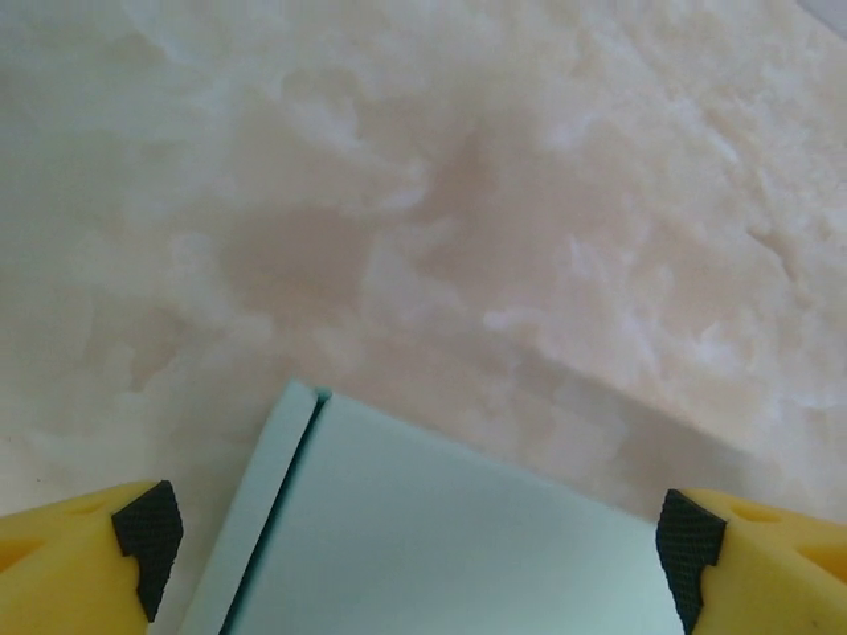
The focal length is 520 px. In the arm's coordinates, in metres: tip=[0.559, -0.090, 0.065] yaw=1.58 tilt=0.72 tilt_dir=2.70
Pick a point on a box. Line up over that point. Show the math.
Box: at (438, 544)
Going straight down, the gripper lands at: (361, 483)
Offset right in the picture: about 0.021 m
Offset up in the picture: about -0.016 m
Picture right, in the arm's axes = (cos(yaw), sin(yaw)) = (cos(1.58), sin(1.58)) = (-0.009, 1.000)
Picture up, in the arm's axes = (-sin(yaw), cos(yaw)) = (-1.000, -0.009)
Move = offset right * picture right + offset up * picture up = 0.021 * (-0.009, 1.000) + (-0.016) * (-1.000, -0.009) = (0.016, 0.021) m
Target = tip + move = (0.559, -0.090) + (0.016, 0.021) = (0.575, -0.069) m
Distance to move = sqrt(0.016^2 + 0.021^2) = 0.026 m
Lined up to begin with (within 0.02 m)? 0.026 >= 0.02, so no
